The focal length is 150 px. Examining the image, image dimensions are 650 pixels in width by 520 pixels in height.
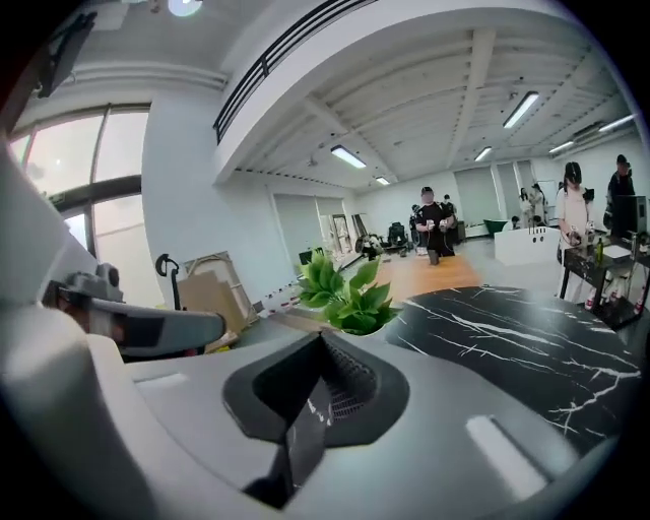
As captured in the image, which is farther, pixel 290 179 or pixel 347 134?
pixel 290 179

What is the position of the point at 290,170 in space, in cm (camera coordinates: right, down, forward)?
(-74.0, -193.0, 305.7)

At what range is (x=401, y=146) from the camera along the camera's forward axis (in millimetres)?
2808

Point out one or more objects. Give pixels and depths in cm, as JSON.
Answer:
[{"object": "plant", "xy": [345, 295], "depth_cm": 33.2}]

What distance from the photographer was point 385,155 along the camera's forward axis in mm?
3201

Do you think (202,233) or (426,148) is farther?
(426,148)

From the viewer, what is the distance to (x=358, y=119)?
1781mm

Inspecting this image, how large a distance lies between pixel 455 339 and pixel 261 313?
9.498 feet

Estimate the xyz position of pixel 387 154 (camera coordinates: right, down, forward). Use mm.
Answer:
(1521, -2499, 3152)

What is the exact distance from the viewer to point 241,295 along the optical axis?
2.309 m

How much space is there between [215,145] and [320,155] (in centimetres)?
198.2

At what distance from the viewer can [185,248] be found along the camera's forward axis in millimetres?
1752

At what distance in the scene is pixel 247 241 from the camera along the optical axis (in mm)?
2567

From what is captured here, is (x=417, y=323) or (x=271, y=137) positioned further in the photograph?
(x=271, y=137)

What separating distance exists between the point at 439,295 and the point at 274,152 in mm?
2882

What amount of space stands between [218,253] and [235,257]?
28.9 centimetres

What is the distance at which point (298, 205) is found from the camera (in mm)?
3705

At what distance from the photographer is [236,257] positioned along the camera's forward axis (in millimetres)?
2376
